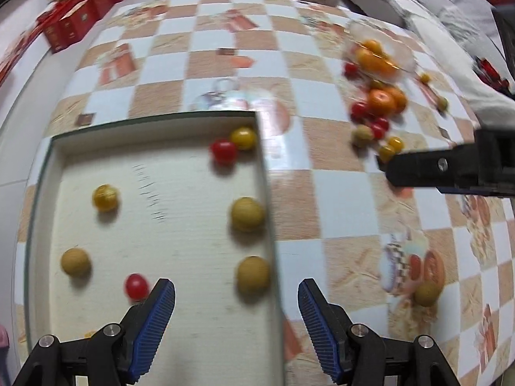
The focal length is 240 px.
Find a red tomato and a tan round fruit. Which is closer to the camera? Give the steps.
Red tomato: pixel (224, 151), depth: about 19.5 cm
Tan round fruit: pixel (75, 259), depth: about 15.9 cm
Comparison: 15.9 < 19.5
Answer: tan round fruit
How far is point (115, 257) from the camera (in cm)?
18.1
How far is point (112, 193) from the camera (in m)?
0.181
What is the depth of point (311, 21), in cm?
30.9
